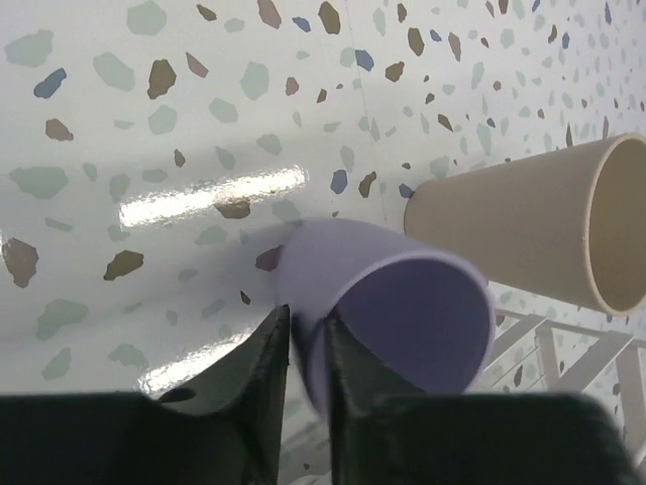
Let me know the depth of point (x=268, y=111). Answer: ~22.3 centimeters
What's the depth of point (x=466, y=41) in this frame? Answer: ~30.3 centimeters
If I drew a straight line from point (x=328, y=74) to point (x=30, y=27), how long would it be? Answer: ~14.8 centimeters
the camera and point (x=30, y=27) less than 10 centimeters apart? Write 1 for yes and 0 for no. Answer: 0
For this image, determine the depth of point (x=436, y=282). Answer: ~17.5 centimeters
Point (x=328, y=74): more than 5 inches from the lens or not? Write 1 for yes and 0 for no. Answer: 1
